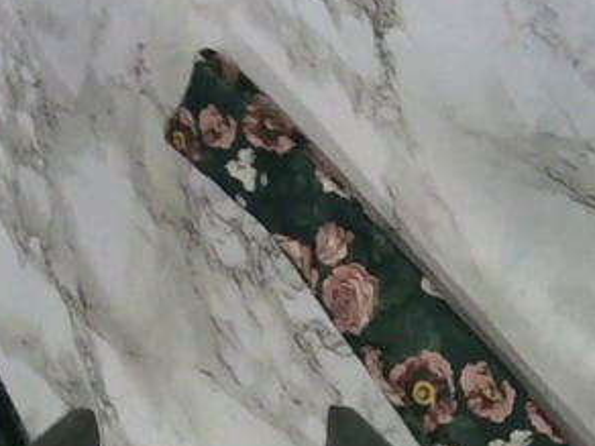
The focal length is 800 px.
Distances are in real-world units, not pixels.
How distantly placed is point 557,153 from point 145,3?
0.661ft

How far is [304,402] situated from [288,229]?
0.063 metres

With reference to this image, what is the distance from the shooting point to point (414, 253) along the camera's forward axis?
9.84 inches

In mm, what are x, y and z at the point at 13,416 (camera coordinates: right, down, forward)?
(-166, 113, 449)

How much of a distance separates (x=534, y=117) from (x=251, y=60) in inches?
4.62

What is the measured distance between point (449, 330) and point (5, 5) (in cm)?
33.0

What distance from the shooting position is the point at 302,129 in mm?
285

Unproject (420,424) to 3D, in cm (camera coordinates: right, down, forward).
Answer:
(3.6, 6.0, 23.4)

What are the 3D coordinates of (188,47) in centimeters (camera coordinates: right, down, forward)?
(-4.4, -7.0, 33.0)

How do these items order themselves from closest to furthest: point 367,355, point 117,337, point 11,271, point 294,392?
1. point 367,355
2. point 294,392
3. point 117,337
4. point 11,271

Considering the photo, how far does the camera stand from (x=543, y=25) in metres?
0.224

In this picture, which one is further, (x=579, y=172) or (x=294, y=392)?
(x=294, y=392)

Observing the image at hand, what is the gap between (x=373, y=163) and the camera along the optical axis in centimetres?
26.3

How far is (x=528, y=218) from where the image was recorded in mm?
225

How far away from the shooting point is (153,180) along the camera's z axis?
0.345 m

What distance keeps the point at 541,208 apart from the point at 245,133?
10.3 cm

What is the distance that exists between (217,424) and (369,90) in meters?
0.144

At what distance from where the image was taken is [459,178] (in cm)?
24.1

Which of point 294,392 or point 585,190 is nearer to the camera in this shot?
point 585,190

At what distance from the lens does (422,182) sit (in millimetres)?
249

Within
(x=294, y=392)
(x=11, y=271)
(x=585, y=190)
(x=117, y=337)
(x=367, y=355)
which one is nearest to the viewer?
(x=585, y=190)

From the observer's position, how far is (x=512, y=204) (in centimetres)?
22.9
